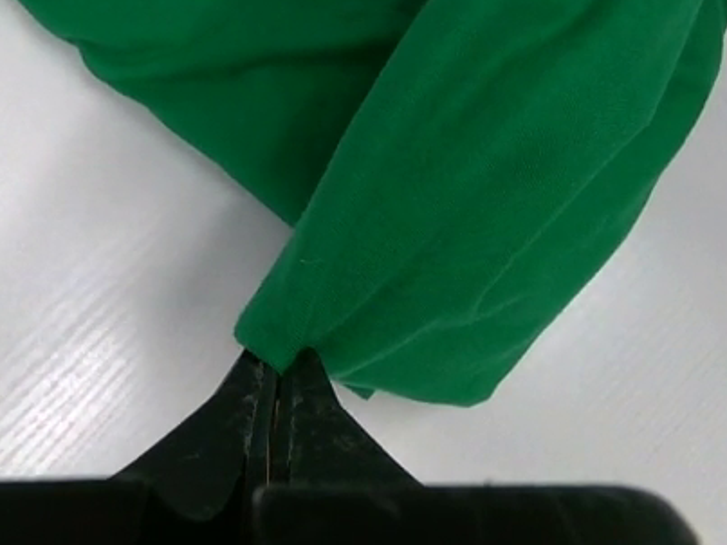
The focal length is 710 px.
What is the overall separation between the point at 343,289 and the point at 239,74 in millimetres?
115

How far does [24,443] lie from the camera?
0.230 meters

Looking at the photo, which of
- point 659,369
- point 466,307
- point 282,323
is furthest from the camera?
point 659,369

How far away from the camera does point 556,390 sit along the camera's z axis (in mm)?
275

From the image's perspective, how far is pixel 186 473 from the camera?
7.8 cm

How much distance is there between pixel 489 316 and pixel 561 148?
0.062m

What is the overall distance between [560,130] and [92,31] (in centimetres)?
14.6

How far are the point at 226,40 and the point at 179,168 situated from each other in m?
0.045

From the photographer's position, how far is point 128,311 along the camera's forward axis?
0.774 feet

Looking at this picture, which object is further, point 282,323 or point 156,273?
point 156,273

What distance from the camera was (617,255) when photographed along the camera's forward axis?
0.911ft

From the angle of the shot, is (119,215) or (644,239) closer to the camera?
(119,215)

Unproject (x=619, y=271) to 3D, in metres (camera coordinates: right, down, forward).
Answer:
(0.098, 0.000, 0.278)

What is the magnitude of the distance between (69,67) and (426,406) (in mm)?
172

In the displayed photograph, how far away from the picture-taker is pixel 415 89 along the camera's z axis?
14.4cm

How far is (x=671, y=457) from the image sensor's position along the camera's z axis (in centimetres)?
28.9

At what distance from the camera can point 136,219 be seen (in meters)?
0.235

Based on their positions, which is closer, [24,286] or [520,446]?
[24,286]

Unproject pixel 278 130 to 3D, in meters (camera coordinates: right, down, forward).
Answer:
(-0.028, -0.046, 0.229)

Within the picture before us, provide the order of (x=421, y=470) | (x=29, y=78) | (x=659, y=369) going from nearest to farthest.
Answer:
(x=29, y=78), (x=421, y=470), (x=659, y=369)

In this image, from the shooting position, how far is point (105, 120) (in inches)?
9.07

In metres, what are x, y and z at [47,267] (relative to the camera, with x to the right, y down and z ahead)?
(-0.106, -0.002, 0.229)

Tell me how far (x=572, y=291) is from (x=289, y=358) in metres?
0.125
